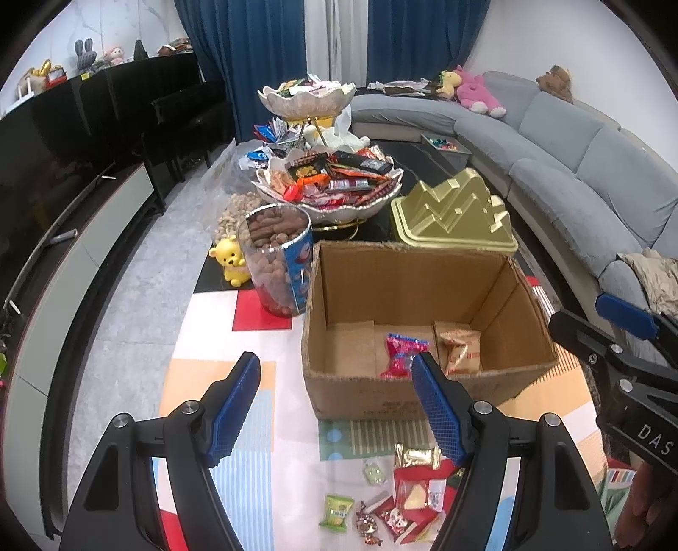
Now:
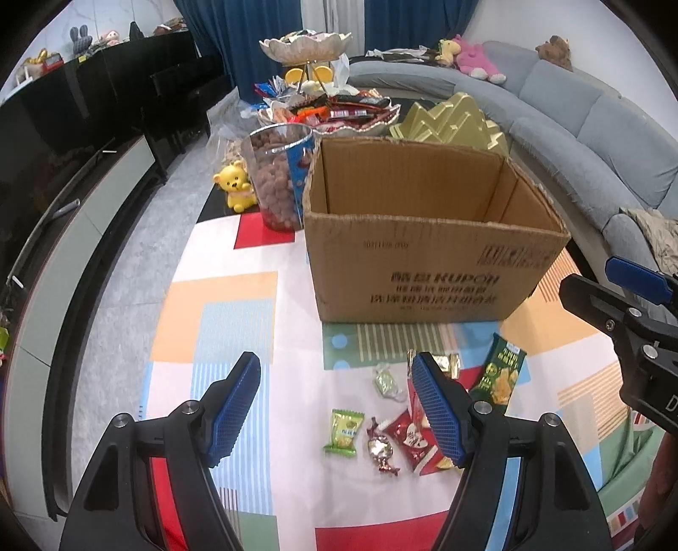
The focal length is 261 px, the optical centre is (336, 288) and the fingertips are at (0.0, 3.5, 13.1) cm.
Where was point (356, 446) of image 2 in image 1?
[346, 524]
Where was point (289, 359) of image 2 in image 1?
[288, 448]
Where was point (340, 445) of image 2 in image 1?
[332, 523]
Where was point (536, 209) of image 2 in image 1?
[532, 322]
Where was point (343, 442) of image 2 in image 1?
[336, 522]
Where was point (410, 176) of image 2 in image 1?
[409, 279]
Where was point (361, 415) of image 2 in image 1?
[351, 500]
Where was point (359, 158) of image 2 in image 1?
[358, 264]
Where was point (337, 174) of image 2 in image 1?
[336, 278]
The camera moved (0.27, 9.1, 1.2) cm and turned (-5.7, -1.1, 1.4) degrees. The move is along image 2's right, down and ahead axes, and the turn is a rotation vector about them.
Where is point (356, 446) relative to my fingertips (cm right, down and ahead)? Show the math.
In image 1: (346, 524)
Lens distortion: too large to triangulate
Depth: about 21.8 cm
Right of the camera: about 2.0 cm
Down from the camera: about 15.3 cm
Offset = (right, down, depth) - fingertips = (2.0, 15.3, 21.8) - (0.0, 3.5, 13.1) = (2.0, 11.8, 8.7) cm
Between the fingers? no
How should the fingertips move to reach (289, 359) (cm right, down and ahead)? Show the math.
In image 1: (288, 448)
Lens distortion: too large to triangulate
Depth: about 27.4 cm
Right of the camera: about -5.1 cm
Down from the camera: about 7.8 cm
Offset = (right, down, depth) - fingertips = (-5.1, 7.8, 27.4) - (0.0, 3.5, 13.1) = (-5.1, 4.3, 14.3) cm
Between the fingers? no
